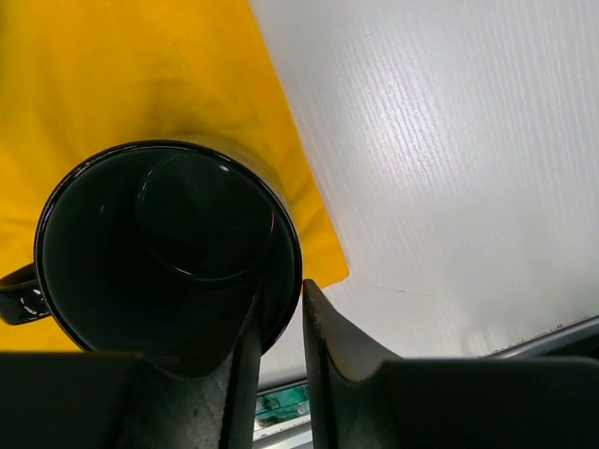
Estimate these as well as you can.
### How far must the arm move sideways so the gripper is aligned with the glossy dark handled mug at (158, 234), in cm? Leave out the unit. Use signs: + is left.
+6.3

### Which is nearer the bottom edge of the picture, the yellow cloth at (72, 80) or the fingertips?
The fingertips.

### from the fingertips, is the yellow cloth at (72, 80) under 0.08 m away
No.

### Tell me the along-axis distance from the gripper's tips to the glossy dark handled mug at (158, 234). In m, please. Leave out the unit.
0.049

